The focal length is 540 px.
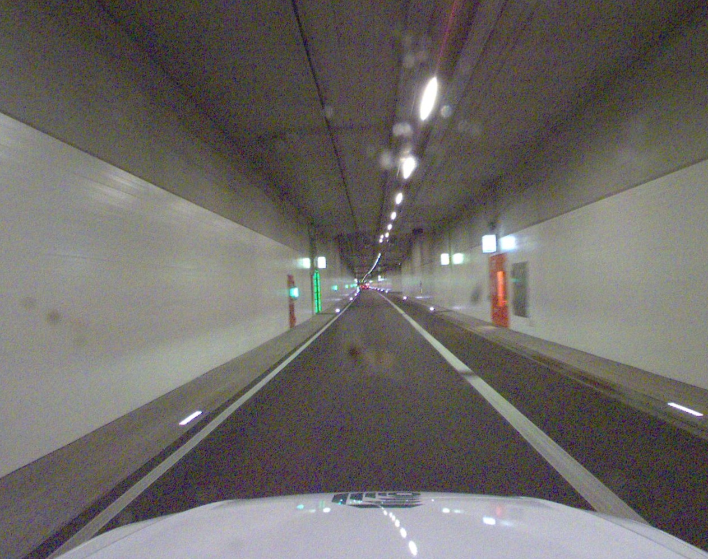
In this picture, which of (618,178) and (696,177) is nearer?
(696,177)

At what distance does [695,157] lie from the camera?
23.5 feet

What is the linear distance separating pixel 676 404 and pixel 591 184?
212 inches

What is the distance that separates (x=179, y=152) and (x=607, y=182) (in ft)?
24.9

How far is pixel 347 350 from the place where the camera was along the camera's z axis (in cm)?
1307

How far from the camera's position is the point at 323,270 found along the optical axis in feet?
114

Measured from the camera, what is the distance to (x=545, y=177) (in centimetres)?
1347

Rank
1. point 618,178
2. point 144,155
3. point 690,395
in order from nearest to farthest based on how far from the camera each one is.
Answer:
point 690,395 < point 144,155 < point 618,178

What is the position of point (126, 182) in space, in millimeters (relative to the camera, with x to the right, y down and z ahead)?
(-2906, -1227, 7063)

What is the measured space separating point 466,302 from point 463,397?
741 inches

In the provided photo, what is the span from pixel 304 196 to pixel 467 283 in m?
9.11

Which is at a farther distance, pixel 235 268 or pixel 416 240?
pixel 416 240

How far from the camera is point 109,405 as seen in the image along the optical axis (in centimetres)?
631

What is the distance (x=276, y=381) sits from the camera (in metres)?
8.79

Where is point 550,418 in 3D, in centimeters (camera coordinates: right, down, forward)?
(224, 156, 610)

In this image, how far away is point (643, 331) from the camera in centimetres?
875

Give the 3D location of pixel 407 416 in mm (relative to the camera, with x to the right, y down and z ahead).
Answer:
(637, 1609, 6416)

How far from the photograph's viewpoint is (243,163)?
44.7 ft

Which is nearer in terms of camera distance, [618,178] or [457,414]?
[457,414]

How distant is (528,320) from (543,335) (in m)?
1.33

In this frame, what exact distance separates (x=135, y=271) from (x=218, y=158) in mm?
4791

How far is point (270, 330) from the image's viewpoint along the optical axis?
1604 cm

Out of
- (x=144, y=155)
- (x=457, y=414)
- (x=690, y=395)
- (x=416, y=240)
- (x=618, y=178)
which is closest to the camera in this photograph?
(x=457, y=414)
